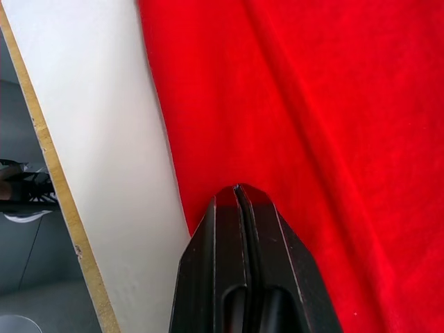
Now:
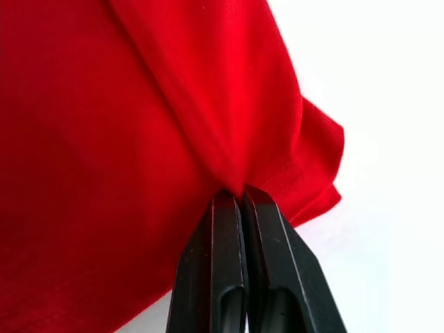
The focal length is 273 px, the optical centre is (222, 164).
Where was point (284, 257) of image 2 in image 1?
on the gripper
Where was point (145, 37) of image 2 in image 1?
out of view
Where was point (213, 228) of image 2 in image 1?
on the gripper
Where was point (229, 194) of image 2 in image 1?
on the gripper
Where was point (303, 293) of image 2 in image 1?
on the gripper
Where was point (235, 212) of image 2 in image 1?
on the gripper
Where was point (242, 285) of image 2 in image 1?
on the gripper
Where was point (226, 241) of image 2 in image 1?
on the gripper
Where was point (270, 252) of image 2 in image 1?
on the gripper
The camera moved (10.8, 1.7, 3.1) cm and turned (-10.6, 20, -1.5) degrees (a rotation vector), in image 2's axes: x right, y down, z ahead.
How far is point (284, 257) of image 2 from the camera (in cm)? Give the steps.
Match in image 1: it moves with the camera, so can't triangulate
Depth: about 6.1 cm
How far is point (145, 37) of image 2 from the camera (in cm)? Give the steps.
Match in image 1: out of view, so can't triangulate
Depth: about 8.8 cm
